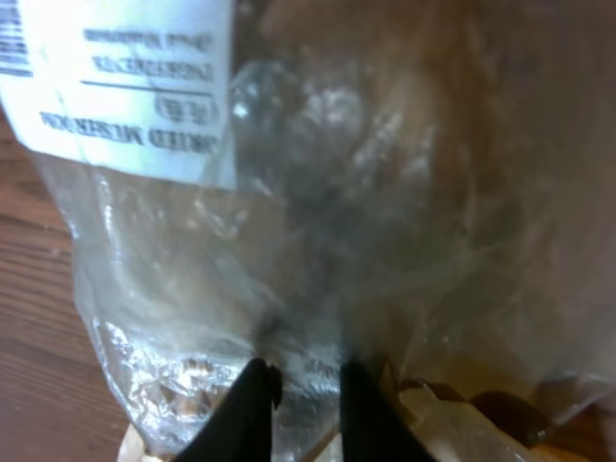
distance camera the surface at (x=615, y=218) 74 mm
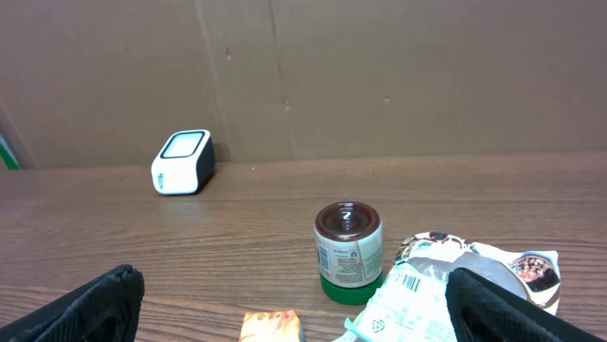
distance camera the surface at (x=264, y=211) 484 mm
